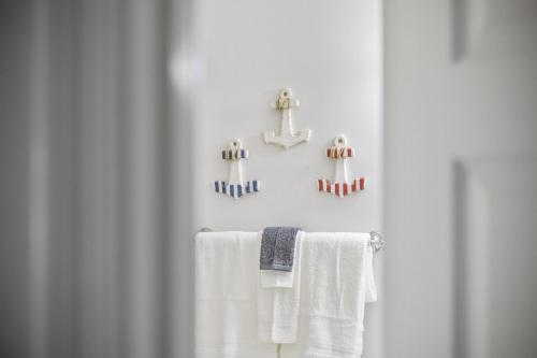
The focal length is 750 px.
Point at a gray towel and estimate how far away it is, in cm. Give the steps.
Pixel: (278, 248)
Endpoints: (272, 269), (284, 227)
Apparent size = sqrt((284 - 272)^2 + (269 - 227)^2) = 44 px
Physical size: about 14.6 cm
Depth = focal length * physical size / apparent size = 750 * 14.6 / 44 = 248.9 cm
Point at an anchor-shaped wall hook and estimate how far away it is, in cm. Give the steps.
Pixel: (287, 123)
Endpoints: (286, 88), (287, 148)
Apparent size = sqrt((287 - 286)^2 + (148 - 88)^2) = 60 px
Physical size: about 21.0 cm
Depth = focal length * physical size / apparent size = 750 * 21.0 / 60 = 262.5 cm
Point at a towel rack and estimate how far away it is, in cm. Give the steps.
Pixel: (373, 241)
Endpoints: (201, 228), (383, 241)
Apparent size = sqrt((383 - 201)^2 + (241 - 228)^2) = 182 px
Physical size: about 61.8 cm
Depth = focal length * physical size / apparent size = 750 * 61.8 / 182 = 254.7 cm
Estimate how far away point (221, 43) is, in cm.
268.7
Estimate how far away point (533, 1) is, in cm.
246.1
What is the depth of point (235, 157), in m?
2.675
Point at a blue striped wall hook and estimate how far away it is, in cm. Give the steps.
Pixel: (235, 172)
Endpoints: (234, 139), (237, 198)
Apparent size = sqrt((237 - 234)^2 + (198 - 139)^2) = 59 px
Physical size: about 21.0 cm
Depth = focal length * physical size / apparent size = 750 * 21.0 / 59 = 266.9 cm
